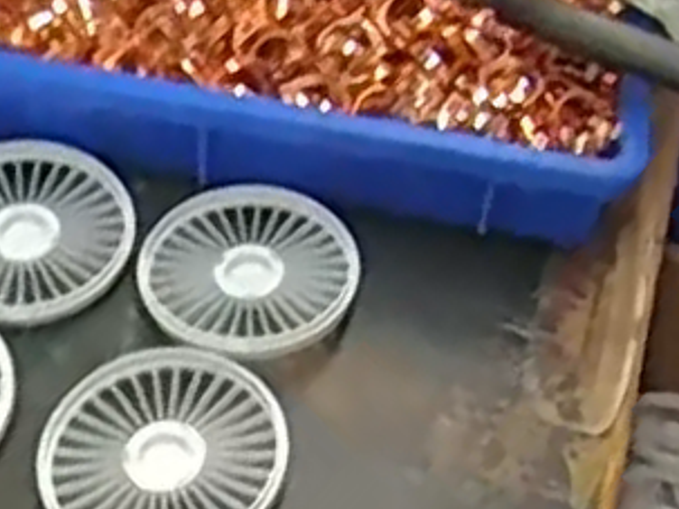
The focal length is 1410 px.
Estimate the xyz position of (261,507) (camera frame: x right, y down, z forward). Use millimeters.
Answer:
(-27, 89, 509)

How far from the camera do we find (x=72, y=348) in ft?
1.84

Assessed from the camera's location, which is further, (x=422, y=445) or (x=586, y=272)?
(x=586, y=272)

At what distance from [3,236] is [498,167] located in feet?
0.67

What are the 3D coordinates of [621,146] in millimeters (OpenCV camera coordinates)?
(117, -45, 579)

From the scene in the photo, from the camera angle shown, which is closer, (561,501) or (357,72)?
(561,501)

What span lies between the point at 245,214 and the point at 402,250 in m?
0.07

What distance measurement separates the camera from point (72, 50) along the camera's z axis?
0.61 m

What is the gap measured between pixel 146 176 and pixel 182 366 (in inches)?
4.12

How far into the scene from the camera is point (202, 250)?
58.5 centimetres

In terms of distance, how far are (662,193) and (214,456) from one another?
9.84 inches

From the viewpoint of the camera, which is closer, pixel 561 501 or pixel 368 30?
pixel 561 501

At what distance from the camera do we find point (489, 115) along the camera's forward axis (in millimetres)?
586

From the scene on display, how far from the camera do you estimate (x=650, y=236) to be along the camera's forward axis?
2.051 feet

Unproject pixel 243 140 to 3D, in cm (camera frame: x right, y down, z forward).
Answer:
(-4.0, -4.7, 58.0)

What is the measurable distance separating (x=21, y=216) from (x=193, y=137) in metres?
0.08

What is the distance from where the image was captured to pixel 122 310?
1.875 feet

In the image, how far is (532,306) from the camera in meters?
0.60

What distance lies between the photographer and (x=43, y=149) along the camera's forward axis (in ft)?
1.98

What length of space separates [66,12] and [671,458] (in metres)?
0.55

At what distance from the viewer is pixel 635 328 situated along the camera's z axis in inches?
23.42
